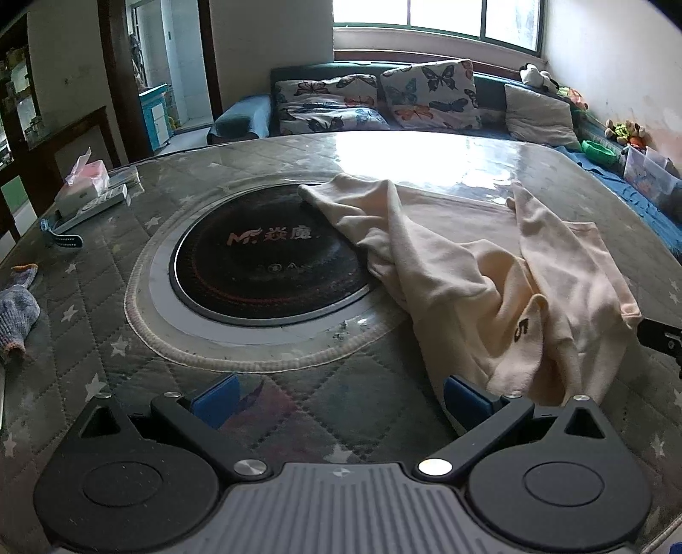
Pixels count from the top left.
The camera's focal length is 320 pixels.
Give me the range from the camera to the surface at [325, 61]. [cm]

161.2

How much farther off is the surface at [143, 121] than the surface at [393, 310] in cm?

161.8

distance camera the surface at [140, 249]
[cm]

30.7

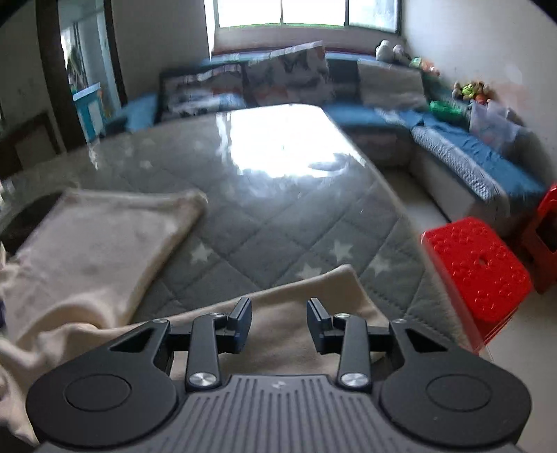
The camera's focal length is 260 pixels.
Give me the range from the camera to the surface at [86, 108]. [cm]

220.2

How much farther off is the surface at [415, 114] than the surface at [143, 315] in cm?

131.1

distance camera the surface at [93, 81]
[cm]

269.4

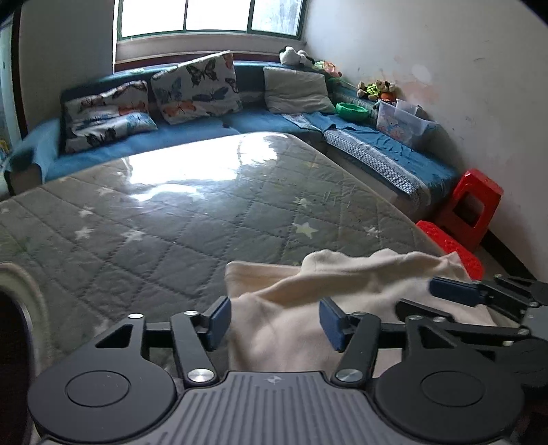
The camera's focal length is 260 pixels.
Give me the range from the camera to the surface at [129, 116]. [cm]

124.5

How much farther off is the surface at [237, 82] than the surface at [152, 198] in cm?

136.3

distance camera the surface at [90, 77]
[cm]

114.3

